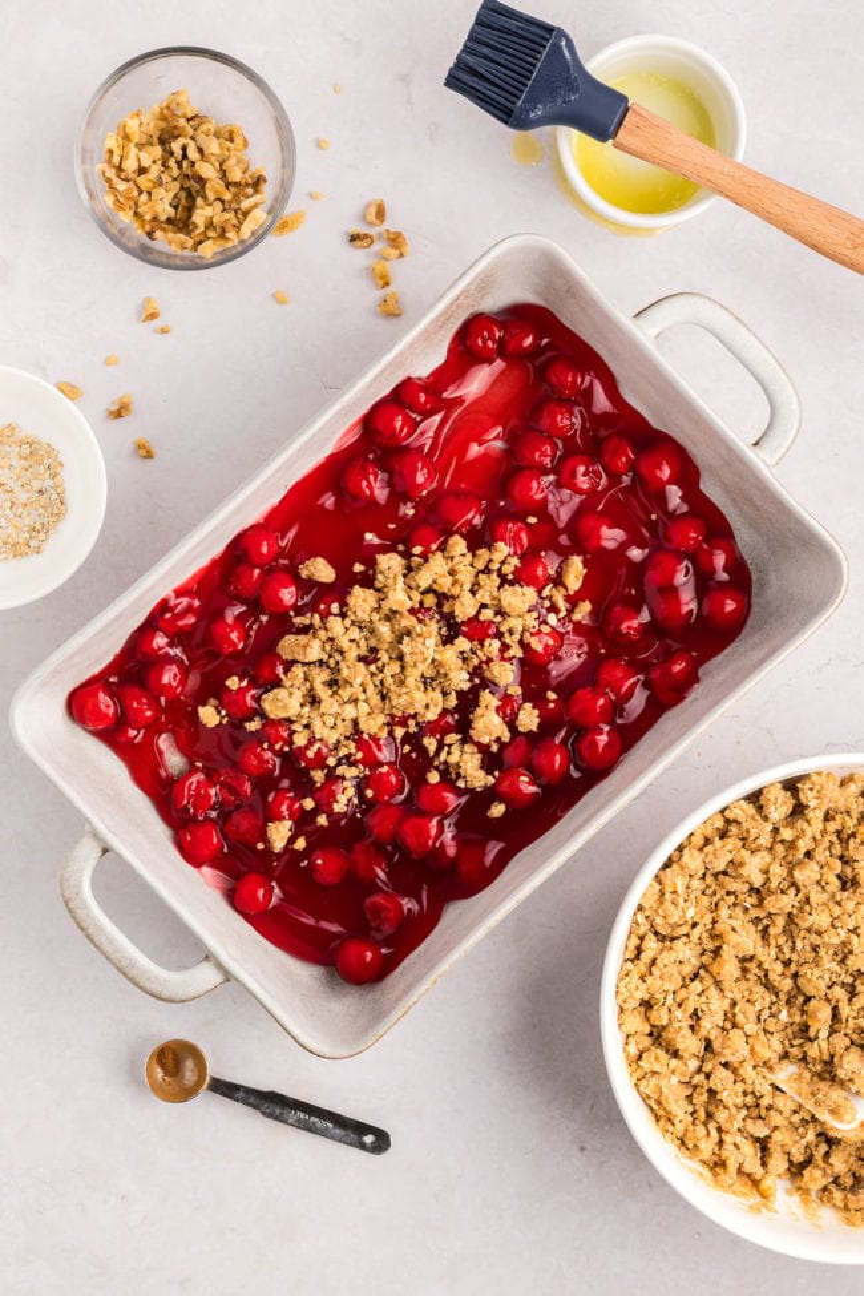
What is the true length of the white rectangular baking dish at (763, 641), not its size in pixels? (Unit: centimetres) A rough figure will do. Tell me briefly.
About 34 cm.

check: width of the small white bowl at (690, 77) < 20 cm? (yes/no)
Yes

For a two-finger grasp, how wide is the white rectangular baking dish at (763, 641)? (Unit: centimetres) A rough figure will do. Tell me briefly.
Probably around 18 cm.

I'm wondering whether the melted butter at (634, 172) is less wide than 12 cm. (yes/no)
Yes

So how long's the copper measuring spoon at (194, 1077)? (Unit: centimetres) A rough figure will do. Tell me briefly.
Maybe 10 cm.

